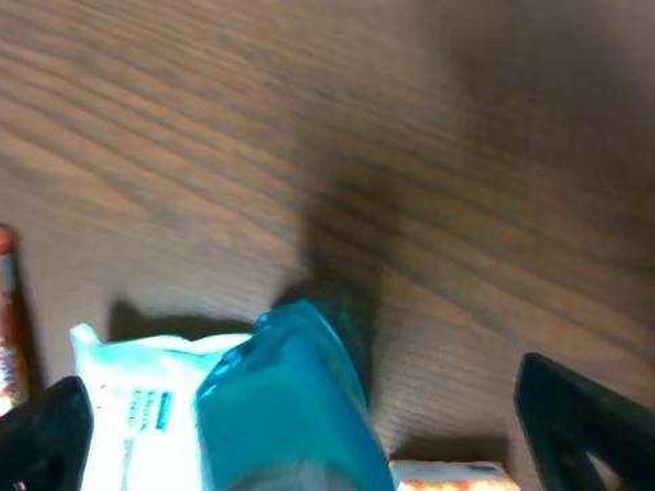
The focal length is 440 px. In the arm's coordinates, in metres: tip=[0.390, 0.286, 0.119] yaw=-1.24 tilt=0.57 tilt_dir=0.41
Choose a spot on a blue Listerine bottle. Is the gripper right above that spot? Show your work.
Blue Listerine bottle: pixel (288, 438)
Where the gripper would land: (288, 406)
Error right in the picture: about 0.001 m
Error up in the picture: about -0.003 m
Picture right, in the arm's axes = (cos(yaw), sin(yaw)) = (cos(-1.24), sin(-1.24)) = (0.325, -0.946)
Picture up, in the arm's axes = (-sin(yaw), cos(yaw)) = (0.946, 0.325)
Move = error right * picture right + error up * picture up = 0.001 * (0.325, -0.946) + (-0.003) * (0.946, 0.325) = (-0.003, -0.002) m
Goal = tip + move = (0.390, 0.286) + (-0.003, -0.002) = (0.387, 0.284) m
Length of the move = sqrt((-0.003)^2 + (-0.002)^2) = 0.004 m
Lined up (within 0.02 m)? 0.004 < 0.02, so yes
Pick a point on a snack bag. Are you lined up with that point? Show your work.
Snack bag: pixel (143, 374)
Where the gripper would land: (288, 406)
Error right in the picture: about -0.069 m
Error up in the picture: about -0.009 m (measured in the arm's xy plane; from this camera angle, the point appears above the landing spot)
Picture right, in the arm's axes = (cos(yaw), sin(yaw)) = (cos(-1.24), sin(-1.24)) = (0.325, -0.946)
Picture up, in the arm's axes = (-sin(yaw), cos(yaw)) = (0.946, 0.325)
Move = error right * picture right + error up * picture up = -0.069 * (0.325, -0.946) + (-0.009) * (0.946, 0.325) = (-0.031, 0.062) m
Goal = tip + move = (0.390, 0.286) + (-0.031, 0.062) = (0.359, 0.348) m
Length of the move = sqrt((-0.031)^2 + 0.062^2) = 0.069 m
Lined up (within 0.02 m)? 0.069 >= 0.02, so no
